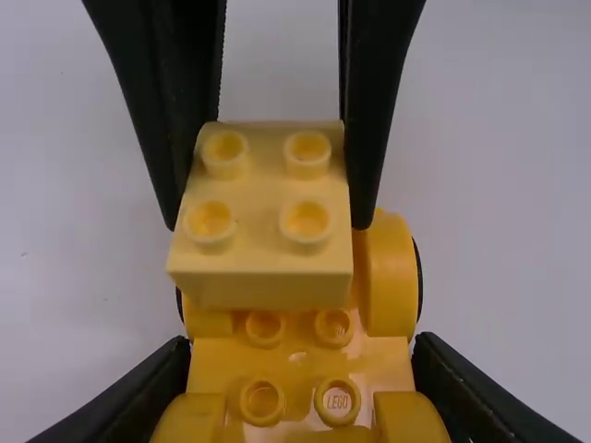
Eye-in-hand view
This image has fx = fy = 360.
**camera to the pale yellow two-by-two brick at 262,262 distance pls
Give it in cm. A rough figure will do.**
6 cm

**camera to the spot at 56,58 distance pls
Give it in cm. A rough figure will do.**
18 cm

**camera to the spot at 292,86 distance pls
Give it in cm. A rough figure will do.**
17 cm

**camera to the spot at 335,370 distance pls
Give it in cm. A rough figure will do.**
8 cm

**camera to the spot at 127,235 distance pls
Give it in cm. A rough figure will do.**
13 cm

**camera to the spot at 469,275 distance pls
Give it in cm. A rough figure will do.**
12 cm

